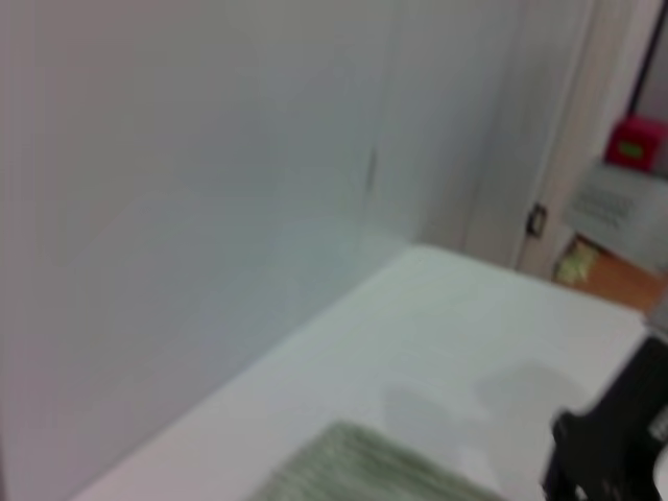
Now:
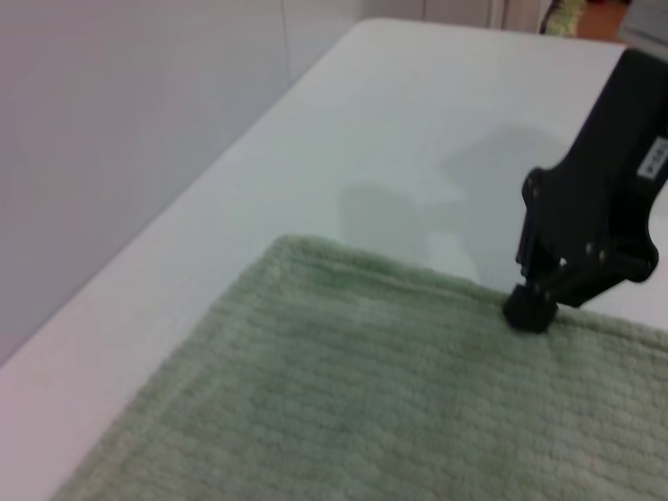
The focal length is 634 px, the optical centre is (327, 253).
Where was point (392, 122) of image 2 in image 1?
[436, 339]
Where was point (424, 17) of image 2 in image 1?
[461, 248]
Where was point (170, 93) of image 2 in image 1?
[268, 283]
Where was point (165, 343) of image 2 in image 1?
[230, 497]
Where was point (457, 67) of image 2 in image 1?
[493, 302]
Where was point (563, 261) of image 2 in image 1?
[582, 494]
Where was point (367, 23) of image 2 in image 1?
[419, 249]
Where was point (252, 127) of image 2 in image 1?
[316, 319]
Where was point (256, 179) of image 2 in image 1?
[317, 364]
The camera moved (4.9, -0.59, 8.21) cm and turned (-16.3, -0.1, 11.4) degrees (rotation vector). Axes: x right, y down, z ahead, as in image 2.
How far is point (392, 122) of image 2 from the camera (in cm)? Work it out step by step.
Same point in image 1: (436, 339)
Lens distortion: small
Corrected for the turn = (436, 339) rotated by (16.3, 0.1, -11.4) degrees = (435, 135)
Disparity in x = 435 − 392 = 43 px
Pixels from centre = 435 − 327 = 108 px
Depth = (focal length × move right − pixels from centre × move ahead) ÷ disparity = (634 × 4.9 − 108 × 8.21) ÷ 43 = (3106.6 − 886.68) ÷ 43 = 2219.92 ÷ 43 = 51.6 cm
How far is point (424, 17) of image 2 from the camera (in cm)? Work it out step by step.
Same point in image 1: (461, 248)
Lens distortion: small
Corrected for the turn = (461, 248) rotated by (16.3, 0.1, -11.4) degrees = (447, 35)
Disparity in x = 447 − 424 = 23 px
Pixels from centre = 447 − 327 = 120 px
Depth = (focal length × move right − pixels from centre × move ahead) ÷ disparity = (634 × 4.9 − 120 × 8.21) ÷ 23 = (3106.6 − 985.2) ÷ 23 = 2121.4 ÷ 23 = 92.2 cm
